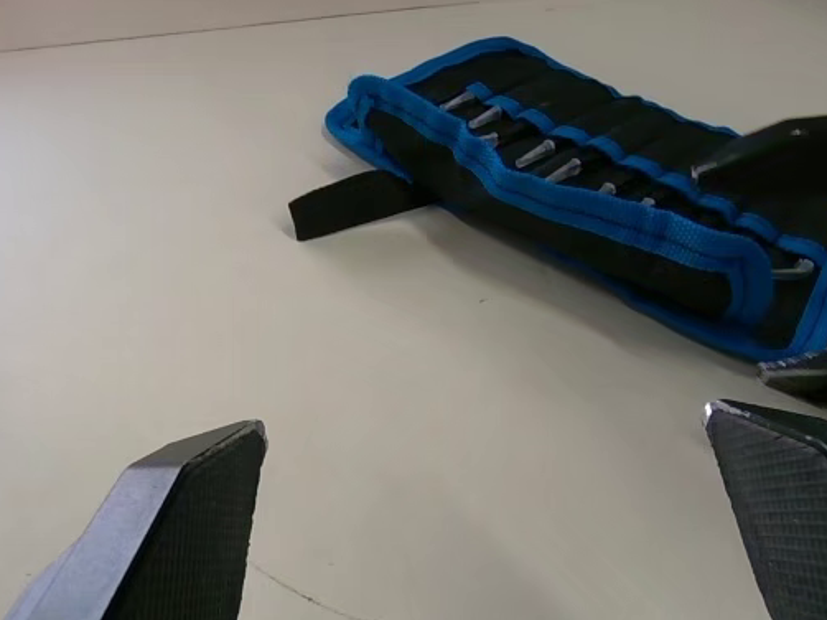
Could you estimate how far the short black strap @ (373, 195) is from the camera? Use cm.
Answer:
23.4 cm
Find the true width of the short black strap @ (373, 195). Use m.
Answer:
0.017 m
